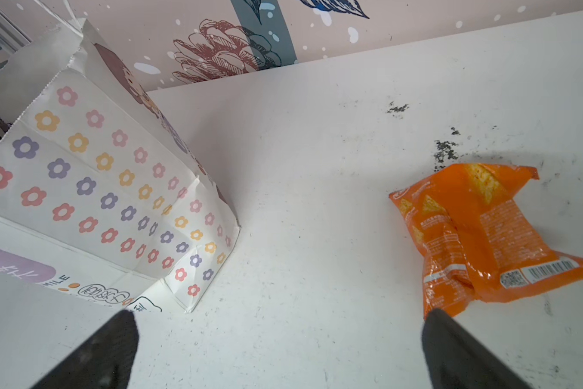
Q1. To get the bag at (90, 209) centred in the shot as soon as possible, should the camera turn right or left?
A1. Left

Q2. When the gripper slides sideways to push the orange packet at (489, 261), which side of the gripper trails, right or left, from the camera's view?
A2. Left

